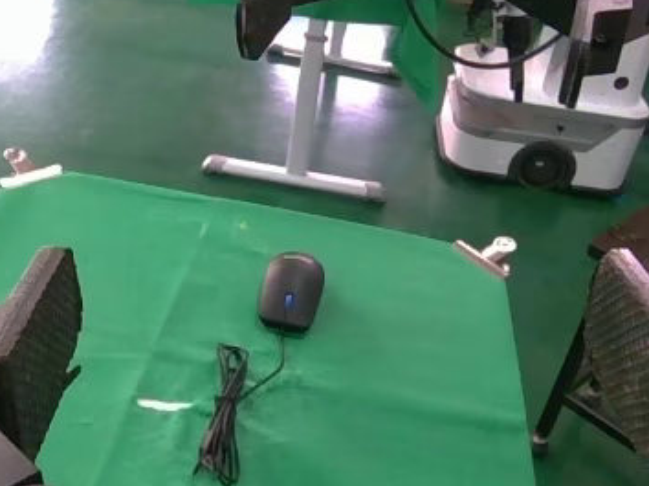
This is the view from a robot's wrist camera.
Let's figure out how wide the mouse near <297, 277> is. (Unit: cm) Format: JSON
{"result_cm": 5.6}
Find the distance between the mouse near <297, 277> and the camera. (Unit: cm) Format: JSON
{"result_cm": 77.1}
